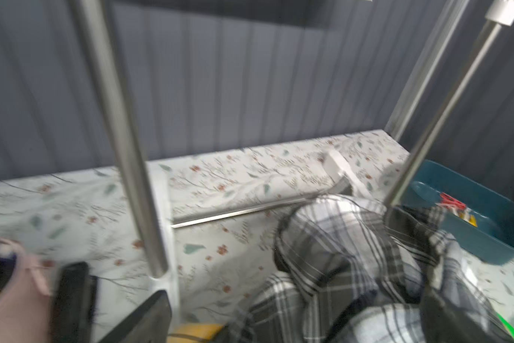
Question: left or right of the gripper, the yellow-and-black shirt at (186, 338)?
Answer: left

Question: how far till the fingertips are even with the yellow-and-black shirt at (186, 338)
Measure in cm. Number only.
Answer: 7.1

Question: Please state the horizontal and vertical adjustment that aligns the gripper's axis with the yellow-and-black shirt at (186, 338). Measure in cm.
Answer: left: 9.6; down: 15.0

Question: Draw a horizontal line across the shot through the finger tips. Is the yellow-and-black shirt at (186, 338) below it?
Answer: yes

